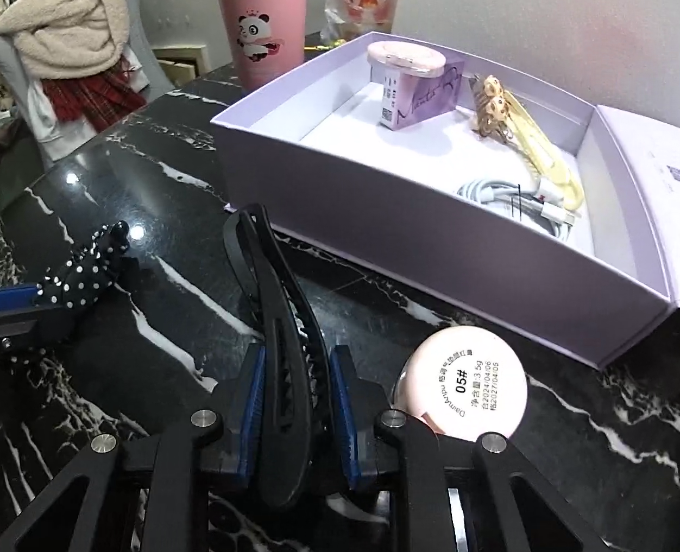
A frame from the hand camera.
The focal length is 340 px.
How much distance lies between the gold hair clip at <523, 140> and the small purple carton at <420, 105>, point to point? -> Approximately 9 cm.
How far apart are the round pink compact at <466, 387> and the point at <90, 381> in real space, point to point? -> Approximately 15 cm.
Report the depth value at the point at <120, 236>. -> Approximately 14 cm.
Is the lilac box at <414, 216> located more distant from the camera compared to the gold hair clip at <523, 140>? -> No.
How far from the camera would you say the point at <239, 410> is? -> Approximately 8 cm.
